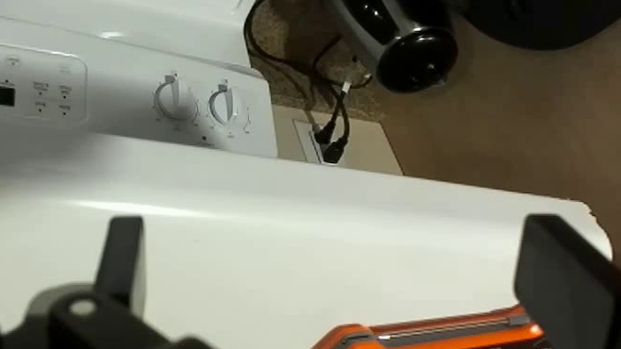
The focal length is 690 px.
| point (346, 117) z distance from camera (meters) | 1.10 |
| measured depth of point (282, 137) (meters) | 1.09 |
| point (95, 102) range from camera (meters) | 0.81 |
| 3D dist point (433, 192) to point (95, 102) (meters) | 0.55 |
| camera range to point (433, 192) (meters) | 0.38 |
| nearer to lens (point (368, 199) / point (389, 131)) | point (368, 199) |
